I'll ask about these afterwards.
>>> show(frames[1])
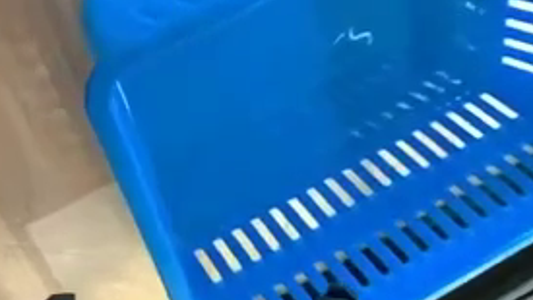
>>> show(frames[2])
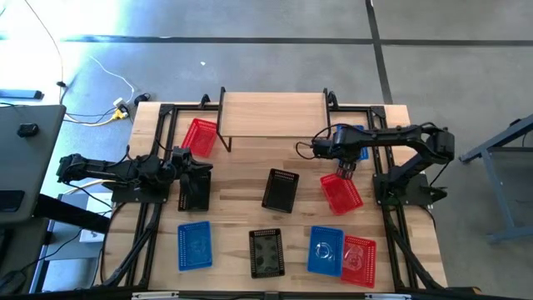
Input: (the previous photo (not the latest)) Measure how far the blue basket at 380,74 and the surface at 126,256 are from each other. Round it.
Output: 10 cm
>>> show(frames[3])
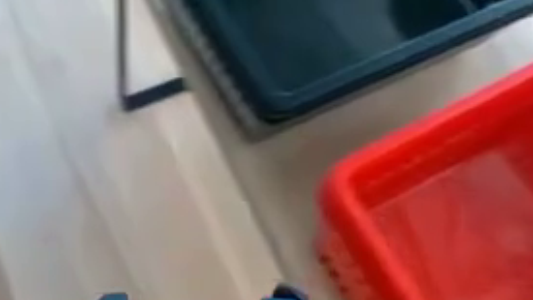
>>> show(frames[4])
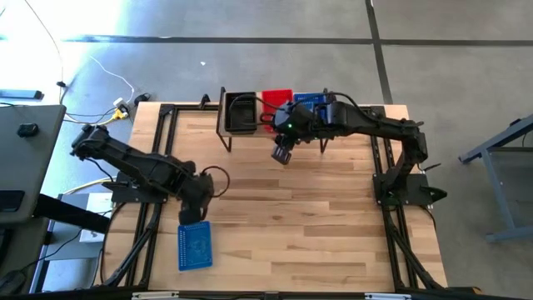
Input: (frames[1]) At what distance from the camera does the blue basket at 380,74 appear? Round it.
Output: 22 cm
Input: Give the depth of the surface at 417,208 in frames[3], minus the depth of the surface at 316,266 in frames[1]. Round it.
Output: 9 cm
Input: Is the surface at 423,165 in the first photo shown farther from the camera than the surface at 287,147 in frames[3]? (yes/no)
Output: No
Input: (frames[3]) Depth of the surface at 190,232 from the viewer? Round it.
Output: 42 cm
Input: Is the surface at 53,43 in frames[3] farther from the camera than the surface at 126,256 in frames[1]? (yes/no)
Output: Yes
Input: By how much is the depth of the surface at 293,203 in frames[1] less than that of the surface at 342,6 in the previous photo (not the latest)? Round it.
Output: 10 cm
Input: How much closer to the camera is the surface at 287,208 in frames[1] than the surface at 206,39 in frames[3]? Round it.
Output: 4 cm
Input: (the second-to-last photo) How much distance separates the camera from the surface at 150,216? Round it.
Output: 41 cm
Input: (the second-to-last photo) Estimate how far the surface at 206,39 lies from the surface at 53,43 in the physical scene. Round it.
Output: 24 cm
